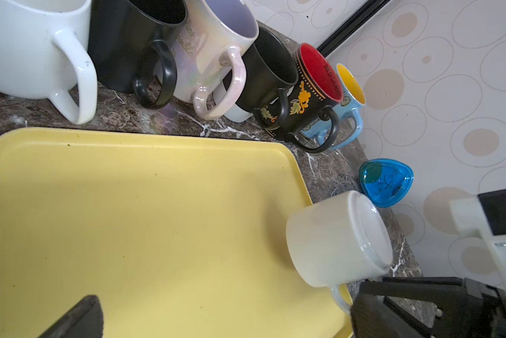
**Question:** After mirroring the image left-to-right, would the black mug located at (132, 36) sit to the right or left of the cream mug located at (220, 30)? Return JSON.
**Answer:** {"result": "right"}

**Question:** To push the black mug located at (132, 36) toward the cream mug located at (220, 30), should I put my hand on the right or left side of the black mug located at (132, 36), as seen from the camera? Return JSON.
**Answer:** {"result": "left"}

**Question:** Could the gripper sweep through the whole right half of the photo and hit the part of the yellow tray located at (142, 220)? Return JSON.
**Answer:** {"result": "no"}

